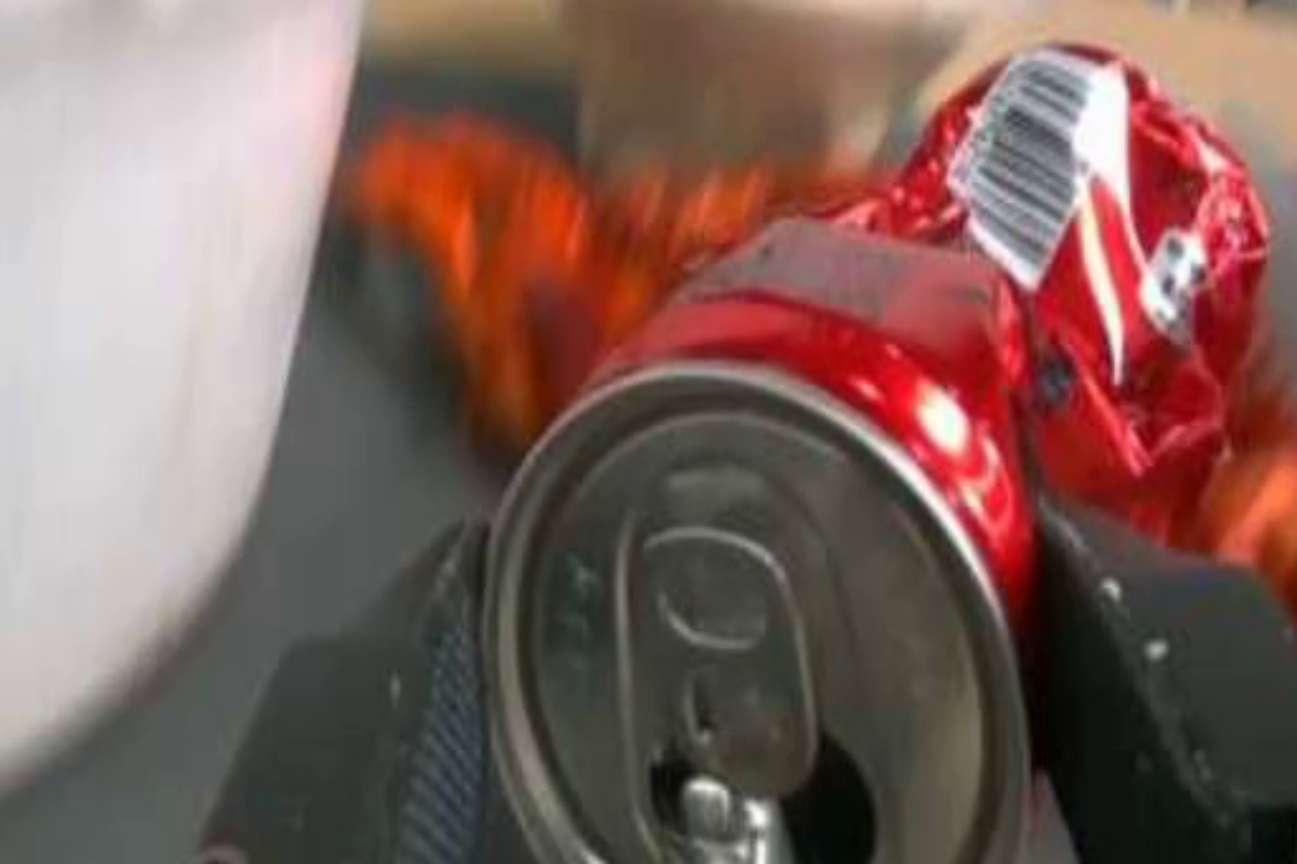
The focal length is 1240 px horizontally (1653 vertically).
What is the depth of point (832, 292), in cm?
12.0
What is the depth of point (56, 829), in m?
0.150
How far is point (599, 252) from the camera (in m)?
0.249
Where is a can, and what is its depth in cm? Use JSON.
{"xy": [766, 540], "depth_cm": 11.3}
